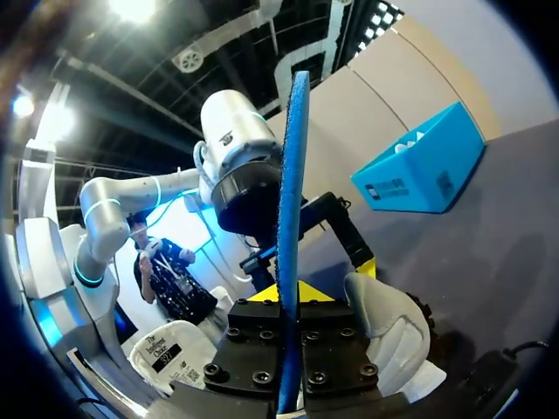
The distance between the lens and the insole at [291, 201] is 0.081 m.
The distance between the lens and the shoe at [389, 328] is 0.075 m.
The distance between the lens and the spot at pixel [431, 295] is 0.154 m.
The distance between the lens and the spot at pixel [161, 141] is 3.763 m.
